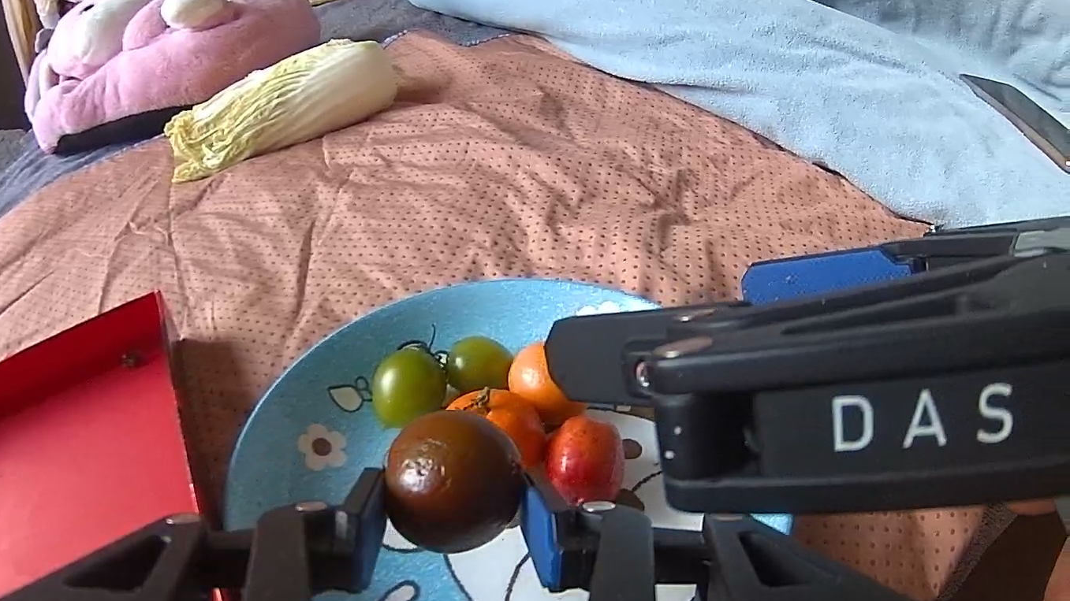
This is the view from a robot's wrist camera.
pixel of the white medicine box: No white medicine box visible.
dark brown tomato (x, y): (452, 480)
